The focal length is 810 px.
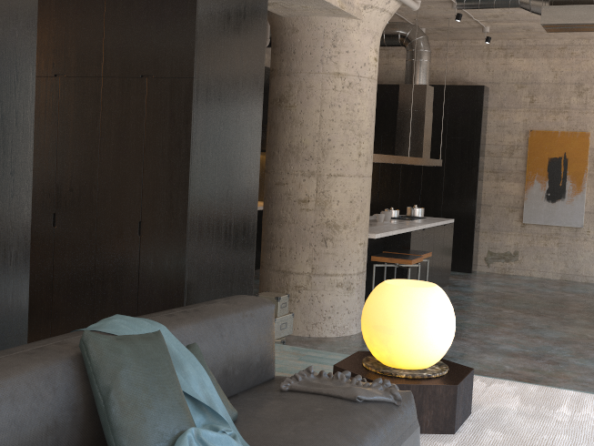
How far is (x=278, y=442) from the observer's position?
2.41 m

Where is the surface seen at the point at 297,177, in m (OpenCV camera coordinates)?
(0.01, -0.44, 7.65)

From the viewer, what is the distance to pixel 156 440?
2089mm

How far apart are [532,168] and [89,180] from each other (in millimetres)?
8997

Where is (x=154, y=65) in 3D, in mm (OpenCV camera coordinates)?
(-943, -1037, 5327)

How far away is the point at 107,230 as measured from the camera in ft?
18.2

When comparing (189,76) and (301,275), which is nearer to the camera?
(189,76)

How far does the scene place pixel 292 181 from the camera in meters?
7.68

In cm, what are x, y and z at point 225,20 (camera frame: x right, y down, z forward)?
(-49, -139, 551)

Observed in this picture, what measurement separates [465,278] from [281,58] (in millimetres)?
5880

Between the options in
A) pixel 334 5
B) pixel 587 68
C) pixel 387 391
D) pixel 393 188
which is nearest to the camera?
pixel 387 391

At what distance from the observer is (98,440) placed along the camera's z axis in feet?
7.31

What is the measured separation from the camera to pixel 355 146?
7.70m

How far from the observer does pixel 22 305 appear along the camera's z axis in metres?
3.88

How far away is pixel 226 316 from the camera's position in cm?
287

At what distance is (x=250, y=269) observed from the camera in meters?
6.16

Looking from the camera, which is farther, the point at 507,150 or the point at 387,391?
the point at 507,150

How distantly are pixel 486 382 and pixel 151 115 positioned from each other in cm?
272

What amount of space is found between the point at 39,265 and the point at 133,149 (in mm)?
1156

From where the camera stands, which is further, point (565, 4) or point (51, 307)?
point (565, 4)

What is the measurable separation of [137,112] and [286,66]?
2591mm

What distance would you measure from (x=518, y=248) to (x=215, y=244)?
8.55 metres

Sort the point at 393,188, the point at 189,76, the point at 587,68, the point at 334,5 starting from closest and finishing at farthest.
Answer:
1. the point at 189,76
2. the point at 334,5
3. the point at 587,68
4. the point at 393,188
